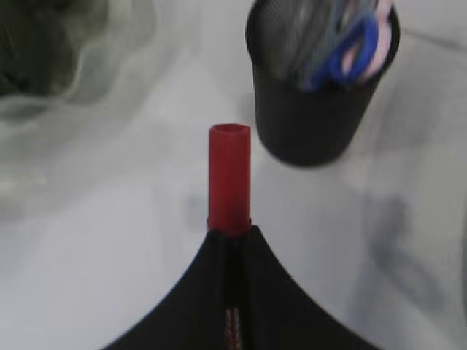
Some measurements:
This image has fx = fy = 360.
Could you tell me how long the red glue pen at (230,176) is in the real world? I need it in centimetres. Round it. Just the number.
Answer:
3
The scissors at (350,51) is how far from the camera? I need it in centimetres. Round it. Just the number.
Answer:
20
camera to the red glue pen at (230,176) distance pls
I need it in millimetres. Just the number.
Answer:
98
